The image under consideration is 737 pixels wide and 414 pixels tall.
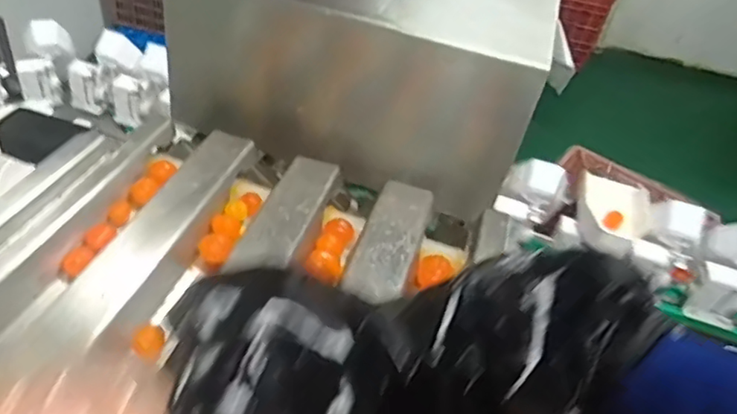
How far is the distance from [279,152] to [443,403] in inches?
22.36

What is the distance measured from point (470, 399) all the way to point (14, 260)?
1.330 feet

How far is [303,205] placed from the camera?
0.57 metres

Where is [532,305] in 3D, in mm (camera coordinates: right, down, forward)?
(74, 45, 290)

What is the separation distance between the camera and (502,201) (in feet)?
3.18

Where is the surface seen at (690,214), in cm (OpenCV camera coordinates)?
(46.5, 0.9, 93.9)

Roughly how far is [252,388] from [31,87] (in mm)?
1027

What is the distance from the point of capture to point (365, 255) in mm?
529

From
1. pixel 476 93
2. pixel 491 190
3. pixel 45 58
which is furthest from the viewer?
pixel 45 58

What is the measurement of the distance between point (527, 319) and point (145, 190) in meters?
0.43

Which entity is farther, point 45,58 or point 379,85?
point 45,58

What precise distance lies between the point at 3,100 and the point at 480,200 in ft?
2.87

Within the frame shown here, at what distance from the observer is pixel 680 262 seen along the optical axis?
2.967ft

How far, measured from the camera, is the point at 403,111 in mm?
727

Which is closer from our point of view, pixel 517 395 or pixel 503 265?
pixel 517 395

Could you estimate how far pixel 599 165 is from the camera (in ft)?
6.50

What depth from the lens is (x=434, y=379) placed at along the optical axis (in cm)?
28.6

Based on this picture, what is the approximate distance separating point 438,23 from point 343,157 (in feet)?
0.73

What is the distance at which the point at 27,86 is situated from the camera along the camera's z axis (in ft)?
3.40

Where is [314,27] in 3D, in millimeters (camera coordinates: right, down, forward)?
(-62, -203, 660)

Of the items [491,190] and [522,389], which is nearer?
[522,389]

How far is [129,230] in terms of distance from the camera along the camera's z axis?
53.7cm

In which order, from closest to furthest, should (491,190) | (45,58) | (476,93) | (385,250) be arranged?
(385,250) < (476,93) < (491,190) < (45,58)
